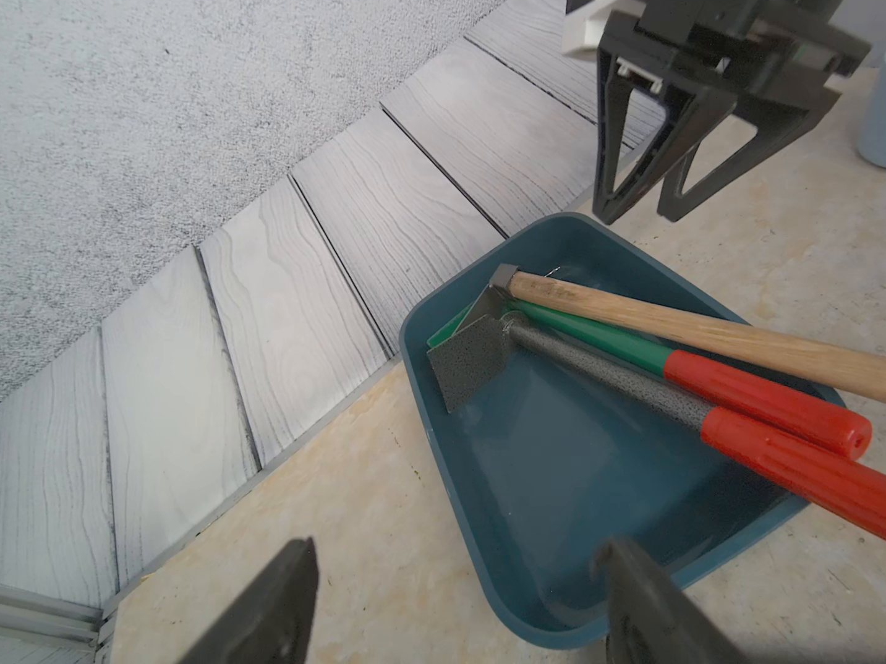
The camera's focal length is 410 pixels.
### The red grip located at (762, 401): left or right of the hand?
right

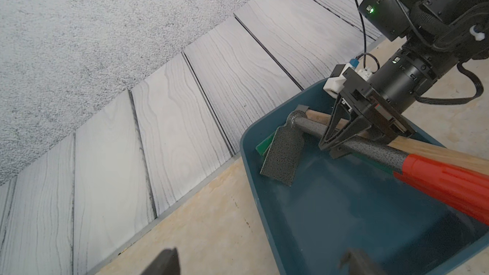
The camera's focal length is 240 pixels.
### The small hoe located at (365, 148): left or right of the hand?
right

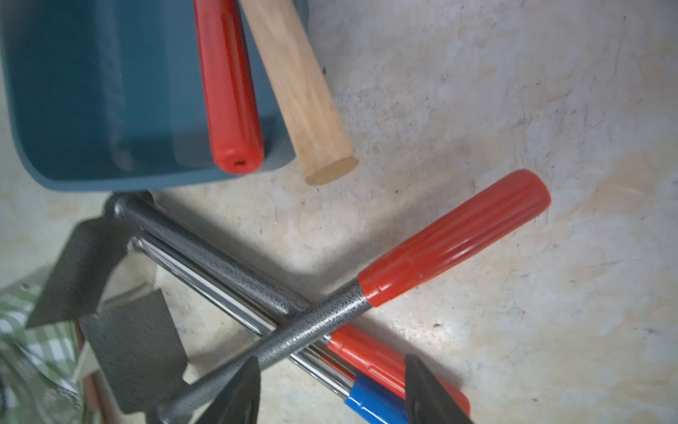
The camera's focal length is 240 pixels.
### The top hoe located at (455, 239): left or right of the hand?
right

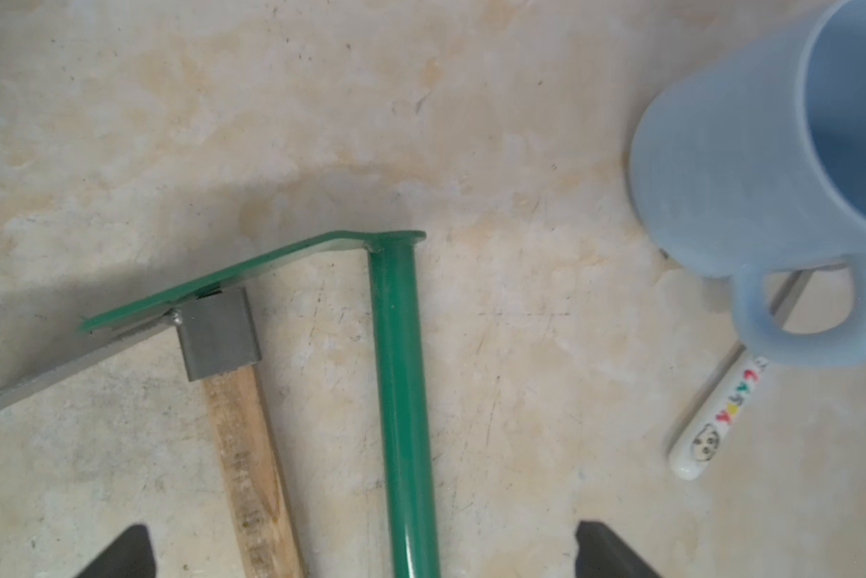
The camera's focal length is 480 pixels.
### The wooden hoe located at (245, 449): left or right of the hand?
left

